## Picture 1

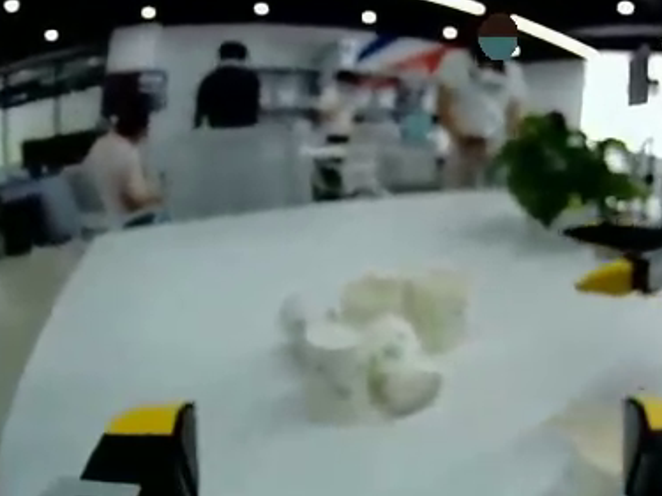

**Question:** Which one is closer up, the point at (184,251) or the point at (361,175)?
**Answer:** The point at (184,251).

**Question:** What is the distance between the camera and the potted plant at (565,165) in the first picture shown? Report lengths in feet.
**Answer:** 2.2 feet.

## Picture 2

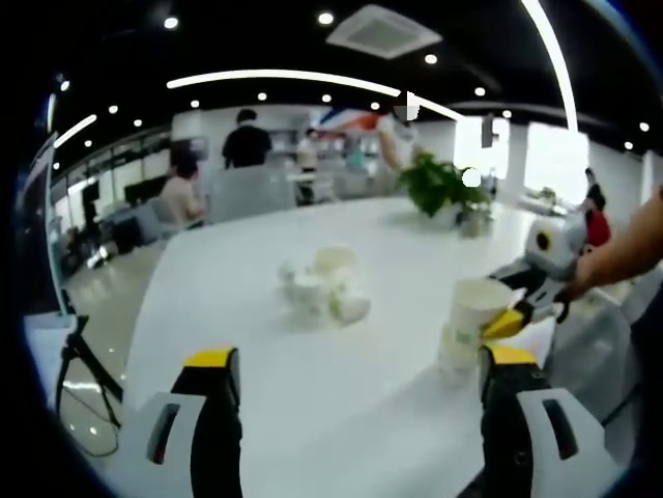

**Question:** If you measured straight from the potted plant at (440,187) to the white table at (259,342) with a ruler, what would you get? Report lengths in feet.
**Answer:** 2.5 feet.

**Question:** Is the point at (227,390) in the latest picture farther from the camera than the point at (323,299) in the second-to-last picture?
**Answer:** Nope.

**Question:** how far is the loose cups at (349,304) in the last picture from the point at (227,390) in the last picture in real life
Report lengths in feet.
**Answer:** 1.0 feet.

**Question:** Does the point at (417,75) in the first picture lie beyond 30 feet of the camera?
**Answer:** Nope.

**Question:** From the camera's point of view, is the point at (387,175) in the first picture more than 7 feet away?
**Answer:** Yep.

